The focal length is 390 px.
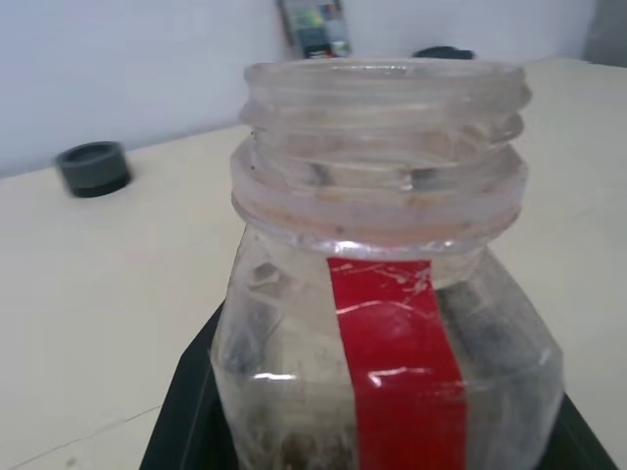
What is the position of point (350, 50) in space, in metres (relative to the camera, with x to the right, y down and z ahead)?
(0.050, -0.271, 0.567)

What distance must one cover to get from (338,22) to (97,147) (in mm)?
357

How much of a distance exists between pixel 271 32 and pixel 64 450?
55.3 cm

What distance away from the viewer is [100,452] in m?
0.196

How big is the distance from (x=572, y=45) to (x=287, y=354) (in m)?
1.015

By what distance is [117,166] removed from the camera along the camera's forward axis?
0.443 meters

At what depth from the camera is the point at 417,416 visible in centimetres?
7.0

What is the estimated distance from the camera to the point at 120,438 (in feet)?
0.659

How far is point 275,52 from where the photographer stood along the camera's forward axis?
0.574m

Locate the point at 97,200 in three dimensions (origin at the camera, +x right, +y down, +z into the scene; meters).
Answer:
(-0.241, -0.039, 0.426)

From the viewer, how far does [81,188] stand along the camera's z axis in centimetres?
42.8

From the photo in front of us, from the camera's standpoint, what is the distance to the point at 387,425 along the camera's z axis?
71mm

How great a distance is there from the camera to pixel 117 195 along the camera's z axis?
43.0 centimetres

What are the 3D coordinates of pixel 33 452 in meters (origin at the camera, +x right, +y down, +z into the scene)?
(-0.145, 0.112, 0.198)

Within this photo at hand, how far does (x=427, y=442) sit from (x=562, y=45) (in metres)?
0.998

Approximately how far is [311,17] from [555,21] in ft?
1.872

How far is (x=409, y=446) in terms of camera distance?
0.071m
